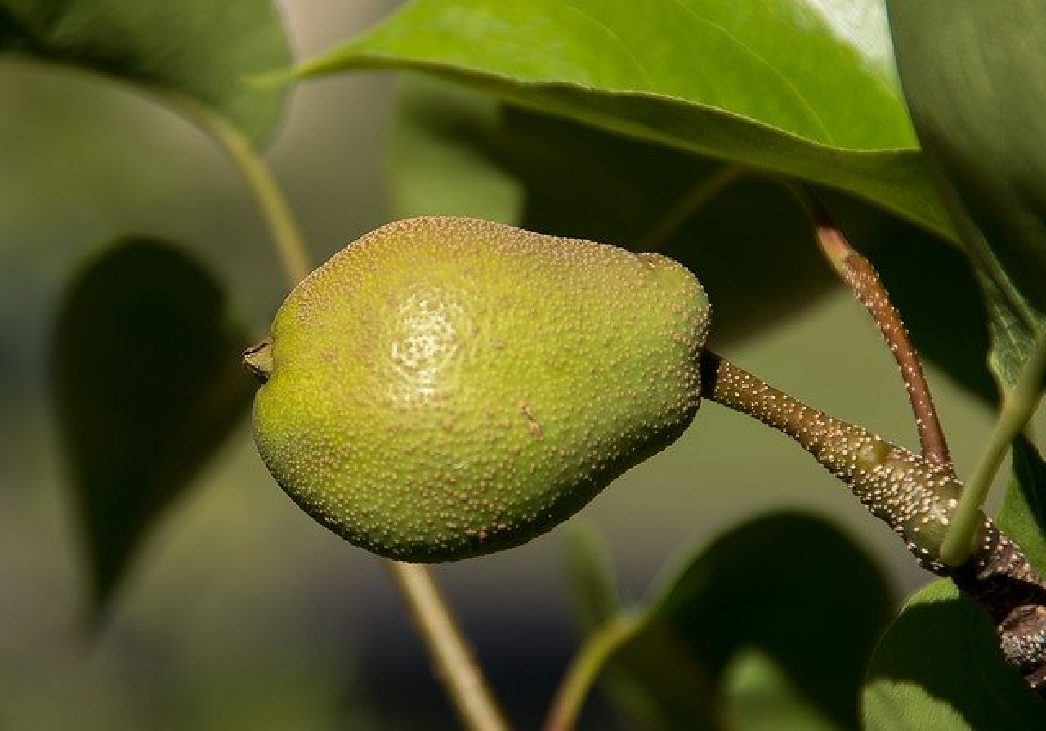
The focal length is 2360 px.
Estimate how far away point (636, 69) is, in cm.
25.5
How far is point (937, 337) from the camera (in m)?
0.323
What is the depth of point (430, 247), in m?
0.233
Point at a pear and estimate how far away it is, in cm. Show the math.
Location: (473, 381)
Edges: (257, 430), (705, 329)
Size in the image = √((705 - 257)² + (430 - 329)²) = 459 px
Actual size ≈ 4.5 cm
Distance = focal length × actual size / size in the image = 2360 × 4.5 / 459 = 23.1 cm
